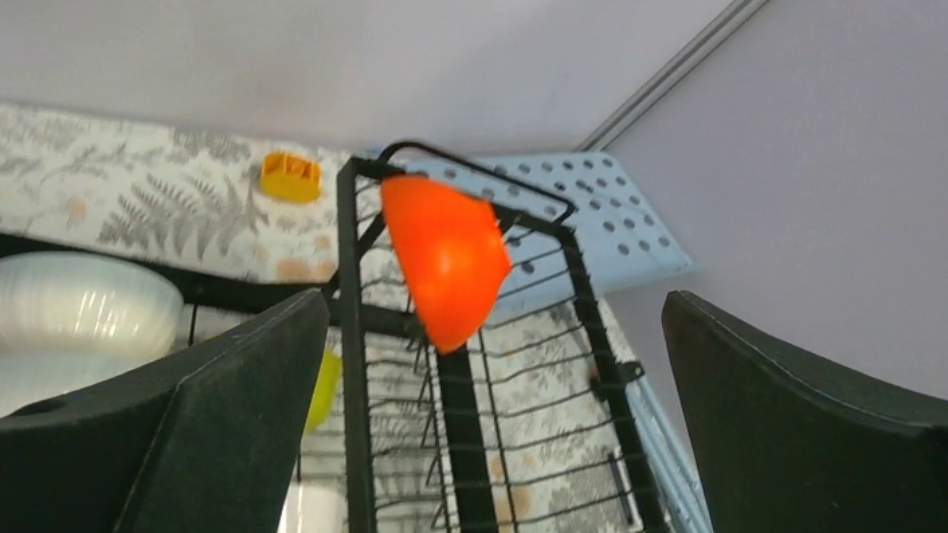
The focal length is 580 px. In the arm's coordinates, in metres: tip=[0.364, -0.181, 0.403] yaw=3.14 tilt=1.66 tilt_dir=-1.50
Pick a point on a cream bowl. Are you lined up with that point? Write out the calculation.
Cream bowl: pixel (90, 304)
Going straight down, the gripper lands: below the image
Error right in the image ≈ -0.102 m
Error up in the image ≈ 0.119 m
Image right, in the arm's axes = (cos(yaw), sin(yaw)) = (cos(3.14), sin(3.14)) = (-1.000, 0.002)
Image up, in the arm's axes = (-sin(yaw), cos(yaw)) = (-0.002, -1.000)
Move = error right * image right + error up * image up = -0.102 * (-1.000, 0.002) + 0.119 * (-0.002, -1.000) = (0.102, -0.119) m
Goal = tip + move = (0.364, -0.181) + (0.102, -0.119) = (0.466, -0.300) m
Length of the move = sqrt(0.102^2 + (-0.119)^2) = 0.157 m
Lined up (within 0.02 m)? 0.157 >= 0.02, so no
